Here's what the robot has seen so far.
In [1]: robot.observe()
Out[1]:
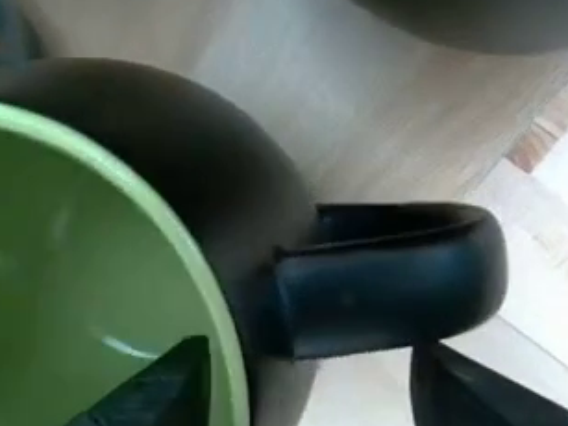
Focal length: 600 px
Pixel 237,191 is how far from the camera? 3.6 inches
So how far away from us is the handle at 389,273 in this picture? 3.2 inches
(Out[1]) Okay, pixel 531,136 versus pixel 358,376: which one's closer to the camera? pixel 531,136
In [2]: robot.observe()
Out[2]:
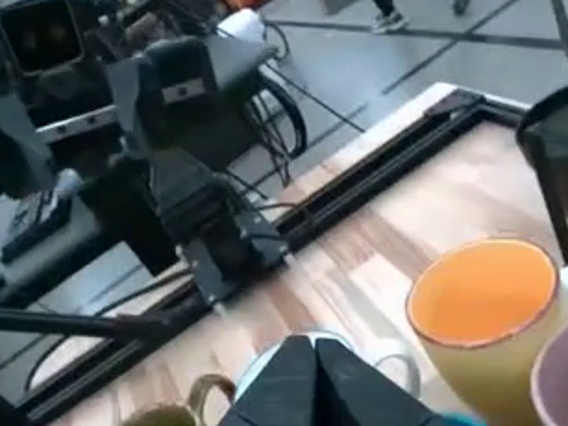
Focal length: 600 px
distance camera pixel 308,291 29.5 inches
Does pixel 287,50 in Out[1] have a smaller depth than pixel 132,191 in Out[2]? yes
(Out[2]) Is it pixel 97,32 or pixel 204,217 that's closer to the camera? pixel 97,32
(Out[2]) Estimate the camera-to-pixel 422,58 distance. 148.5 inches
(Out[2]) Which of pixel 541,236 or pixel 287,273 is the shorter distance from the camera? pixel 541,236
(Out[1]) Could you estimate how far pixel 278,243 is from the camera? 3.6 inches
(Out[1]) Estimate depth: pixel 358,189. 6.4 inches
